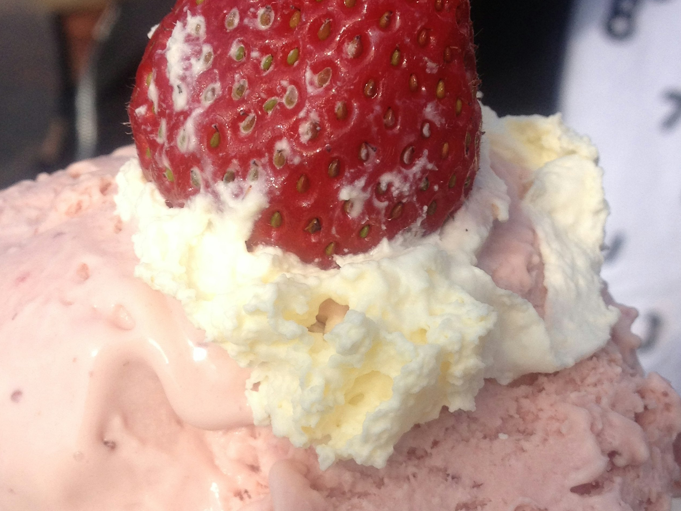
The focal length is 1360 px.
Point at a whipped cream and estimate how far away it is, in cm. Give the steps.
Pixel: (393, 295)
Edges: (194, 323), (600, 261)
Size in the image = √((600 − 194)² + (323 − 261)²) = 411 px
True size ≈ 4.4 cm
Depth = focal length × true size / size in the image = 1360 × 4.4 / 411 = 14.6 cm
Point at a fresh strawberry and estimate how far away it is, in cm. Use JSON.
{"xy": [324, 60], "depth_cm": 13.9}
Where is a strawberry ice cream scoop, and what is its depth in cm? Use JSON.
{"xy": [261, 506], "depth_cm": 14.5}
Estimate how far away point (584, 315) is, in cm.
15.7
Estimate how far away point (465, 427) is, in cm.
15.1
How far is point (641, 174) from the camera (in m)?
0.242
